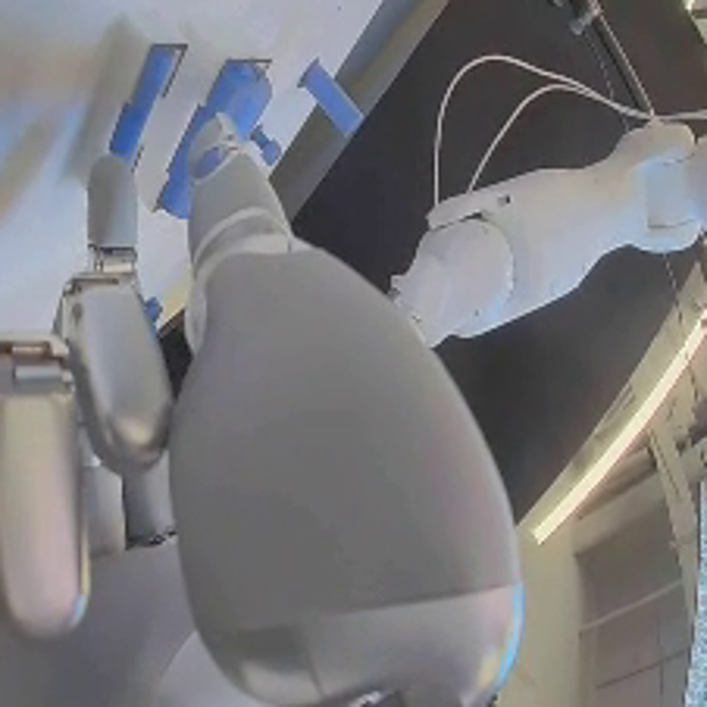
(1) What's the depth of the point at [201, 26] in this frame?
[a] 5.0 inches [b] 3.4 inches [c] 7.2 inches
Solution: [a]
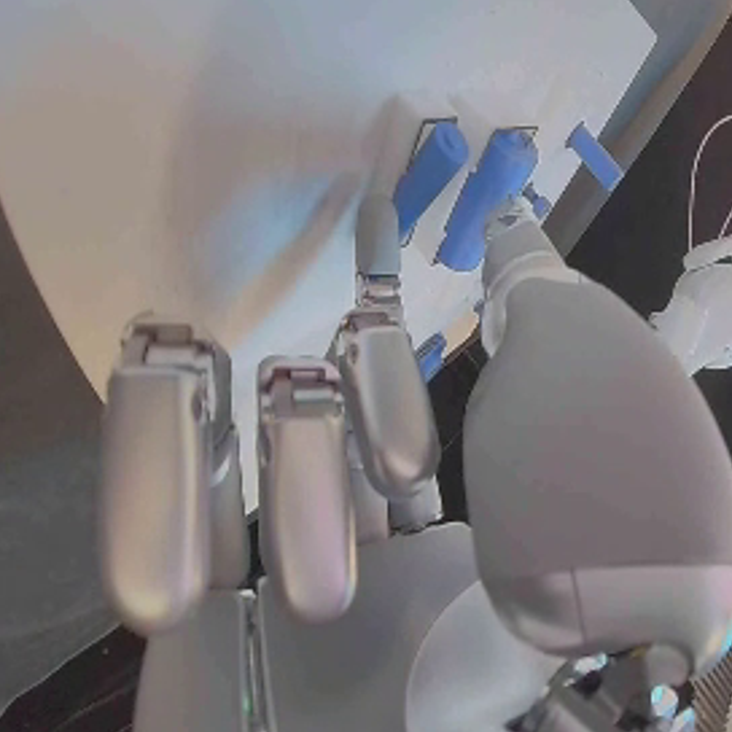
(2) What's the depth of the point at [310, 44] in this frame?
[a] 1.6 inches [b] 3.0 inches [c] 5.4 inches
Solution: [b]
